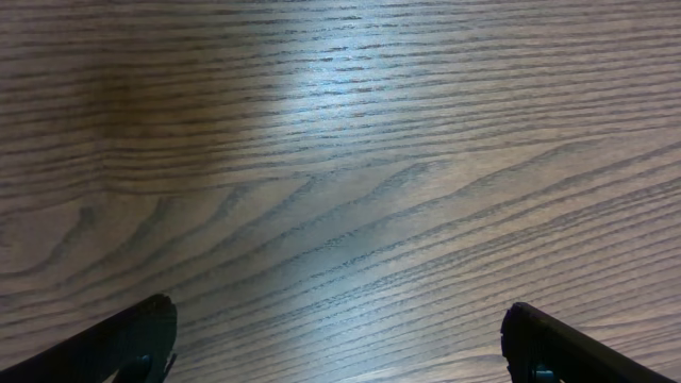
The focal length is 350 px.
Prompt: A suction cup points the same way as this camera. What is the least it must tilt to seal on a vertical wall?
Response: 70 deg

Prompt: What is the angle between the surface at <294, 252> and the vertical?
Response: 90 deg

